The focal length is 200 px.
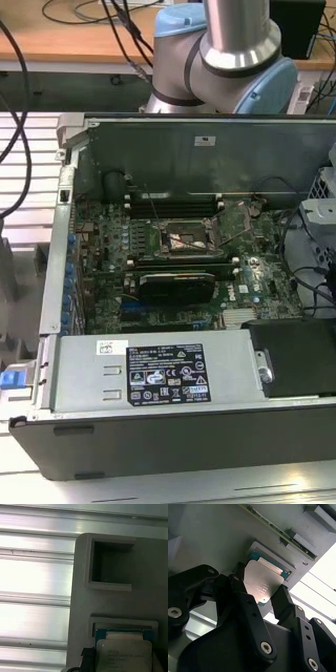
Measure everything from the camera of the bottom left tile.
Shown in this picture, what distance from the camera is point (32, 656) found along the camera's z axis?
190mm

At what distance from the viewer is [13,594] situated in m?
0.190

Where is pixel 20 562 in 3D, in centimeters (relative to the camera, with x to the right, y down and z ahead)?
(-5.7, -2.3, 18.7)

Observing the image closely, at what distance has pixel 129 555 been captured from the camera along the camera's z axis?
16.9 centimetres

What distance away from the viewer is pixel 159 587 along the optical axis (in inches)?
6.57

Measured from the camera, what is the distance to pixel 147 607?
0.169 meters

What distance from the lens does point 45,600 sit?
0.611ft

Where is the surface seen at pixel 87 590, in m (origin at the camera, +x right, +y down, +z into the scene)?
(0.004, 0.002, 0.174)

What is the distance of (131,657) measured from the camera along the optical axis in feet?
0.472

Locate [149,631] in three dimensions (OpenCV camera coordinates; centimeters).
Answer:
(5.3, 3.5, 15.4)

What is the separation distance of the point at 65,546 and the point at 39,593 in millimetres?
49

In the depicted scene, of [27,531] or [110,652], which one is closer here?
[110,652]

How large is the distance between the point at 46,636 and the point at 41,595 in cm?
3.7

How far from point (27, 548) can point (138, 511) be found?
10.7 centimetres

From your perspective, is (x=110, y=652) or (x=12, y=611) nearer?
(x=110, y=652)

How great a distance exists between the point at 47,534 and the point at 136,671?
13.7 centimetres

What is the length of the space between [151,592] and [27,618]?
11.4 centimetres

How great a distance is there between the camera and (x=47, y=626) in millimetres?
187

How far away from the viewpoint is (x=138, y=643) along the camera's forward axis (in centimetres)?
14.4

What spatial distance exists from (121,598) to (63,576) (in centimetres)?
5.6

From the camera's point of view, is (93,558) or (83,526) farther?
(83,526)
